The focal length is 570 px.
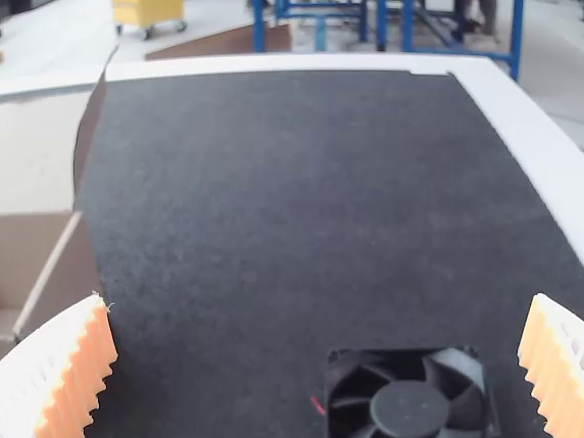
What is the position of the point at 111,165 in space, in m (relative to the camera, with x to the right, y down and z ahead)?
(-0.214, -0.063, 0.634)

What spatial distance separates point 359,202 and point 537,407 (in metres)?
0.283

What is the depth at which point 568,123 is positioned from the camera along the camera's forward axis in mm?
2958

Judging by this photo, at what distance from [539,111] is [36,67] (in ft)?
14.277

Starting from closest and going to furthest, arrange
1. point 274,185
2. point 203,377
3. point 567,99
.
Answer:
point 203,377
point 274,185
point 567,99

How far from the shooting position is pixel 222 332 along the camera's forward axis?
1.268 ft

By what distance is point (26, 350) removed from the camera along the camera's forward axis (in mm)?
104

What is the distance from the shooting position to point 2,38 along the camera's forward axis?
5445 mm

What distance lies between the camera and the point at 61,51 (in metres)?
4.497

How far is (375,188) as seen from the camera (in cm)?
56.3

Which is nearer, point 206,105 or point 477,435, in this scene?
point 477,435

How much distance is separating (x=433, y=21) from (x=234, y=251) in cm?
403.6

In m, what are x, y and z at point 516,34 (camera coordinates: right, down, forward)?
(1.328, -1.113, 2.957)

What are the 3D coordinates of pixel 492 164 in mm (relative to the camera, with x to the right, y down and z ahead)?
(228, -62, 607)

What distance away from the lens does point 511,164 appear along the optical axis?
608 millimetres

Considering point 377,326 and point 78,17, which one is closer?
point 377,326

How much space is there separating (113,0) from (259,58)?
4191mm

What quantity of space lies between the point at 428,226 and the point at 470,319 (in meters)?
0.130

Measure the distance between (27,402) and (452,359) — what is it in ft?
0.888

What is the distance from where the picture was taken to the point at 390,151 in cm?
63.9

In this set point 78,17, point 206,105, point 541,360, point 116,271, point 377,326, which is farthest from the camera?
point 78,17

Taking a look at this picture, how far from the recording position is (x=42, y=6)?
6.515 m
